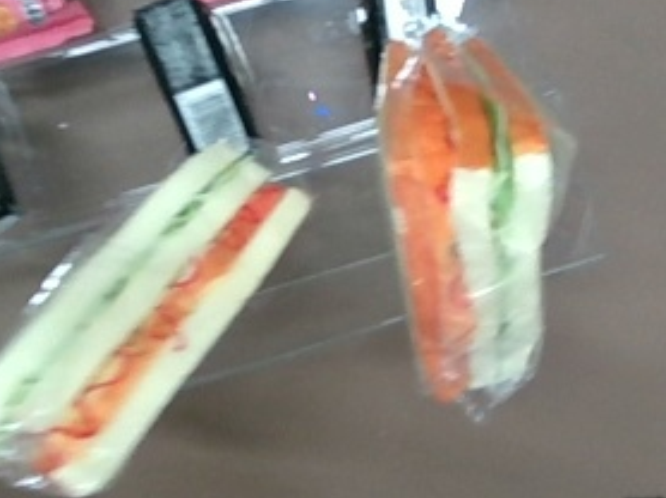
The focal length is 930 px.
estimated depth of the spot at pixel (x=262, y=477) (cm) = 55.1
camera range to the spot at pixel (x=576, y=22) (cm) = 51.4
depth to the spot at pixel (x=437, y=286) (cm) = 32.2
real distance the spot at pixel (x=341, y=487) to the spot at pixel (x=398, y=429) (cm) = 4.8
